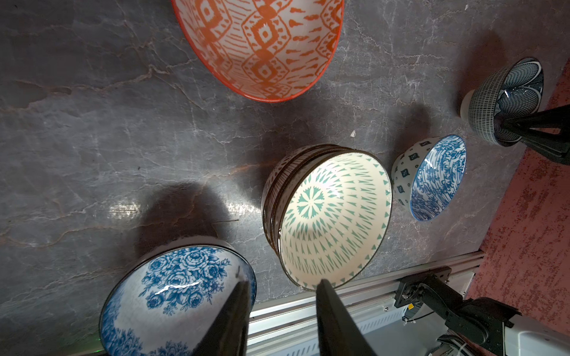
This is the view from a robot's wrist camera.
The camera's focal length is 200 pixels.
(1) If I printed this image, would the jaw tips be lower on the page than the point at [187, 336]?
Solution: No
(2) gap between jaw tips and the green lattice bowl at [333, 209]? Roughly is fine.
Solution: About 14 centimetres
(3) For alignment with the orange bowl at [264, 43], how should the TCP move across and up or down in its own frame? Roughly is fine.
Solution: Left 2 centimetres; up 11 centimetres
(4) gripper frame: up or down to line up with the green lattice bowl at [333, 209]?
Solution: Down
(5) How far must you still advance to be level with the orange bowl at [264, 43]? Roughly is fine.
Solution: About 14 centimetres
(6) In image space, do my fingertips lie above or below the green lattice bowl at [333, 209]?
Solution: Below
